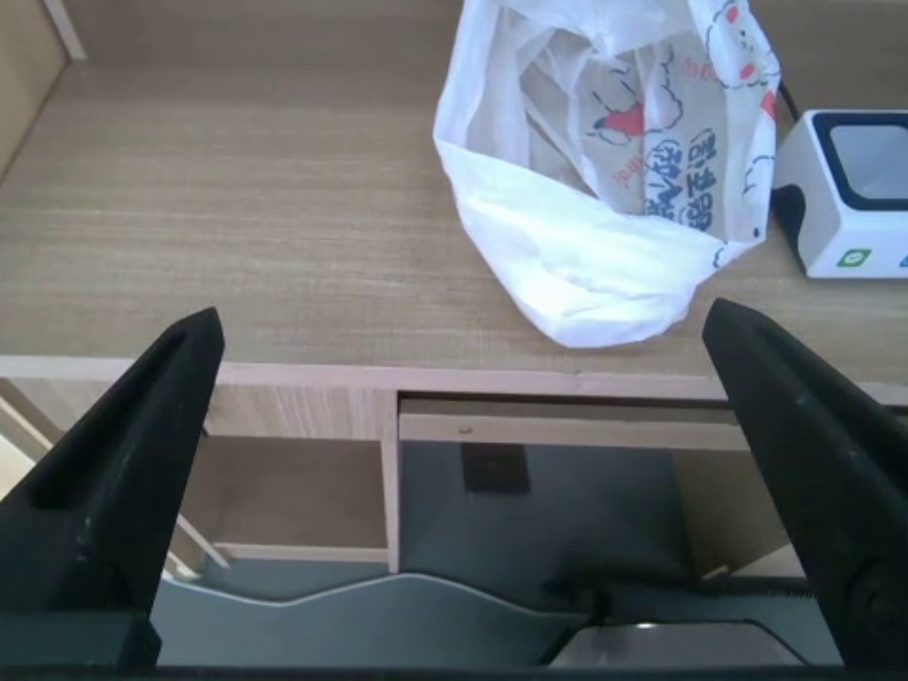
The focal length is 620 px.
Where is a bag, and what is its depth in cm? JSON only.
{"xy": [606, 131], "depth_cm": 52.8}
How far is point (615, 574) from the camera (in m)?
1.018
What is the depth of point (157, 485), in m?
0.098
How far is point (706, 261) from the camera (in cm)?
37.7
